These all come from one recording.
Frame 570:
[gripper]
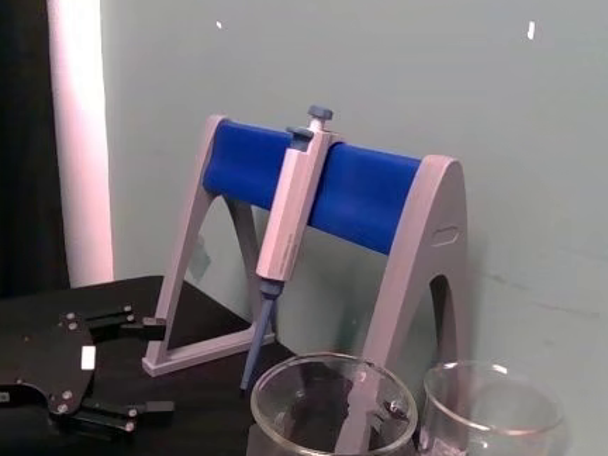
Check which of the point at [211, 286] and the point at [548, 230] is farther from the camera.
the point at [211, 286]
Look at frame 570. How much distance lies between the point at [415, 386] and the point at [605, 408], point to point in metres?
0.177 m
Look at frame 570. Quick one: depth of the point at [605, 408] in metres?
0.382 m
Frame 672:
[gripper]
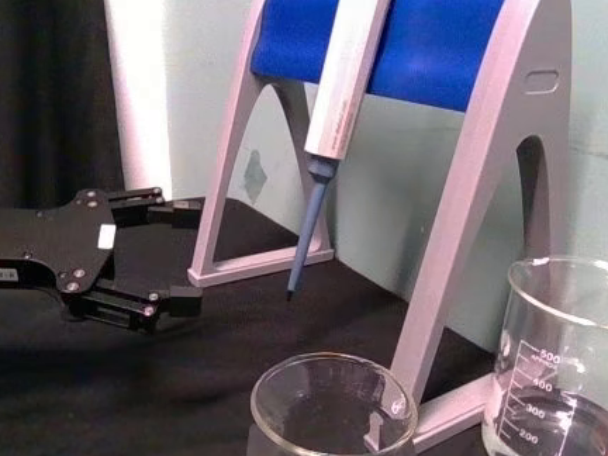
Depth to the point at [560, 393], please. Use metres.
0.286 m
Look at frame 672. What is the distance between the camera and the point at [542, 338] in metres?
0.285 m
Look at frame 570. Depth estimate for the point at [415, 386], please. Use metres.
0.521 m
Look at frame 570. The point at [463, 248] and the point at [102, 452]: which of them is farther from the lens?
the point at [102, 452]
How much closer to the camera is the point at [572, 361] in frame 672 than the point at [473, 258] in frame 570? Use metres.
0.179 m
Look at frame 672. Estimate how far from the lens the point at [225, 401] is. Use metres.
0.380 m
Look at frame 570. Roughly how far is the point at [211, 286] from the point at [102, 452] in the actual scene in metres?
0.372 m
